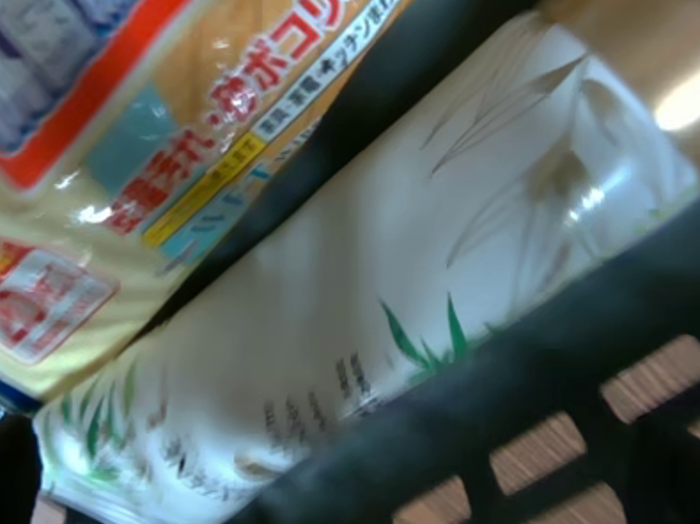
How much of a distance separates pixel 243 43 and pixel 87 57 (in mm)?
29

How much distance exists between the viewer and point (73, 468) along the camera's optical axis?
144 millimetres

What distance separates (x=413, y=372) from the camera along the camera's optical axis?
4.39 inches

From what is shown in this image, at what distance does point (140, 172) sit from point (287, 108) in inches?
1.24

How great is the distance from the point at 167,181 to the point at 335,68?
40 millimetres

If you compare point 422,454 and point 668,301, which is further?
point 422,454

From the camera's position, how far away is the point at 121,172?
4.32 inches

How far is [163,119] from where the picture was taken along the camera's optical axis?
10.4cm

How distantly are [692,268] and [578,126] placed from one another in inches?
3.08

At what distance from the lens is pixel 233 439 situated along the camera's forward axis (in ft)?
0.42

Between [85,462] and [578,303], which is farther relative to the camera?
[578,303]

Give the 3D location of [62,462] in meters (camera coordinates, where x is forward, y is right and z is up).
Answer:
(0.145, -0.074, -0.052)

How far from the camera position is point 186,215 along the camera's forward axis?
11.9 cm

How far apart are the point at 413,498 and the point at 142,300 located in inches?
4.02

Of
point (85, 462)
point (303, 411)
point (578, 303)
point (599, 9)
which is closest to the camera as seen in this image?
point (599, 9)

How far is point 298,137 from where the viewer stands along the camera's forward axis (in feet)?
0.37

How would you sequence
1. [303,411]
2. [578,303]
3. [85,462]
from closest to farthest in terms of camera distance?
[303,411]
[85,462]
[578,303]

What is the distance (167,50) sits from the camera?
0.324 feet

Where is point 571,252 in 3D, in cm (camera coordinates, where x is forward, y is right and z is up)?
(10.3, 3.9, 0.2)

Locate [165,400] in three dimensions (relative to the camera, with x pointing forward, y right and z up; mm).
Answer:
(136, -44, -33)

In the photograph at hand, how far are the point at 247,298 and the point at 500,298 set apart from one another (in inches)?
2.54

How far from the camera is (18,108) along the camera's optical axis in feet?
0.34

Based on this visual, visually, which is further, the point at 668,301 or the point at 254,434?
the point at 668,301
